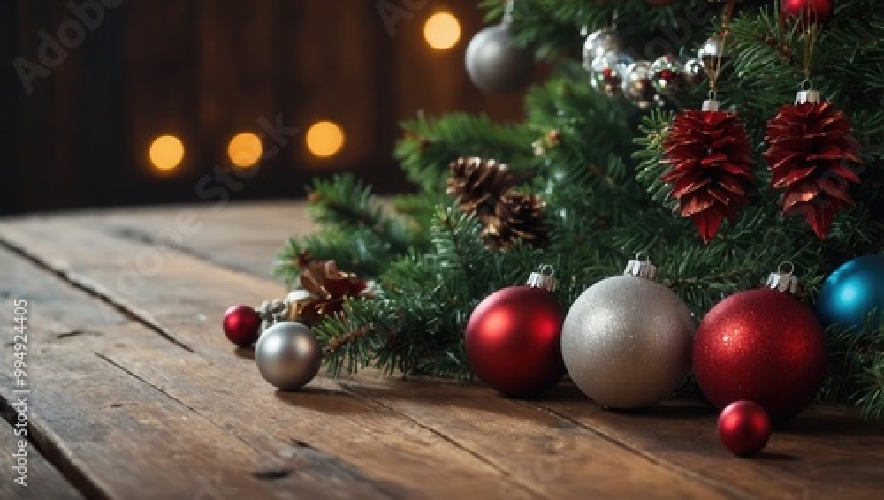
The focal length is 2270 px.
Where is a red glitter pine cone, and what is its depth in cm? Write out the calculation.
Pixel: (812, 161)
Edge pixels: (808, 92), (824, 237)
Apparent size = √((824 - 808)² + (237 - 92)²) = 146 px
True size ≈ 8.6 cm
Depth = focal length × true size / apparent size = 2270 × 8.6 / 146 = 133.7 cm
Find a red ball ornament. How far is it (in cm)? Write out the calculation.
Pixel: (761, 350)
Edge pixels: (695, 370), (823, 331)
Apparent size = √((823 - 695)² + (370 - 331)²) = 134 px
True size ≈ 7.7 cm
Depth = focal length × true size / apparent size = 2270 × 7.7 / 134 = 130.4 cm
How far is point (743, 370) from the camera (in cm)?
131.1
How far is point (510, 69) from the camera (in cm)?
173.8
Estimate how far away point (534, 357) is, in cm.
138.1
